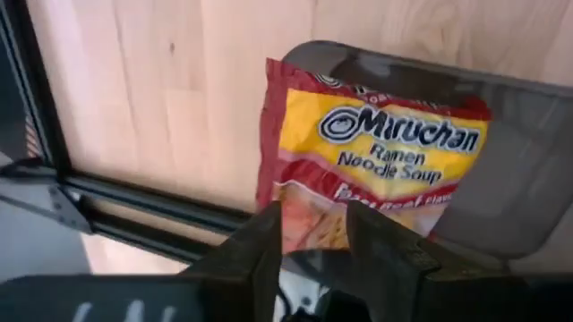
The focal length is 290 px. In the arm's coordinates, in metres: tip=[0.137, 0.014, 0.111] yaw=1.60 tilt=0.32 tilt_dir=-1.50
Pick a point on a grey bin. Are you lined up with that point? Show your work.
Grey bin: pixel (528, 170)
Going straight down, the gripper lands at: (335, 173)
Gap right in the image ~ 0.116 m
Gap up in the image ~ -0.014 m
Image right, in the arm's axes = (cos(yaw), sin(yaw)) = (cos(1.60), sin(1.60)) = (-0.029, 1.000)
Image up, in the arm's axes = (-sin(yaw), cos(yaw)) = (-1.000, -0.029)
Move = gap right * image right + gap up * image up = 0.116 * (-0.029, 1.000) + (-0.014) * (-1.000, -0.029) = (0.011, 0.116) m
New position = tip + move = (0.137, 0.014) + (0.011, 0.116) = (0.148, 0.130) m
Length of the move = sqrt(0.011**2 + 0.116**2) = 0.117 m
Lined up (within 0.02 m)? 0.117 >= 0.02, so no
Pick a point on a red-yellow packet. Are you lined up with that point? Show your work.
Red-yellow packet: pixel (372, 170)
Going straight down, the gripper lands at: (335, 173)
Gap right in the image ~ 0.017 m
Gap up in the image ~ 0.003 m
Image right, in the arm's axes = (cos(yaw), sin(yaw)) = (cos(1.60), sin(1.60)) = (-0.029, 1.000)
Image up, in the arm's axes = (-sin(yaw), cos(yaw)) = (-1.000, -0.029)
Move = gap right * image right + gap up * image up = 0.017 * (-0.029, 1.000) + 0.003 * (-1.000, -0.029) = (-0.003, 0.017) m
New position = tip + move = (0.137, 0.014) + (-0.003, 0.017) = (0.134, 0.031) m
Length of the move = sqrt((-0.003)**2 + 0.017**2) = 0.017 m
Lined up (within 0.02 m)? 0.017 < 0.02, so yes
